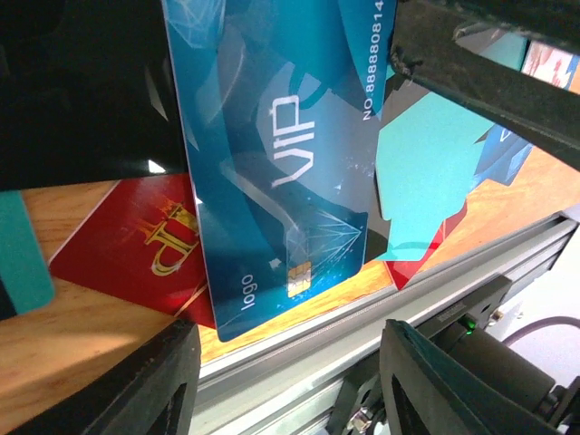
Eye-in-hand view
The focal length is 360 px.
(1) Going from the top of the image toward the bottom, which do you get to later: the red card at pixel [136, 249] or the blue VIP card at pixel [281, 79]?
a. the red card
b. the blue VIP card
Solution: a
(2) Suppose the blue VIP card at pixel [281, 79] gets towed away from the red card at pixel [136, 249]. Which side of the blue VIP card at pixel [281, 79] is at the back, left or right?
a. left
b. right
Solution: a
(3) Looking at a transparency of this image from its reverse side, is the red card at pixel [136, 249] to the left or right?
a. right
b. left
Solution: a
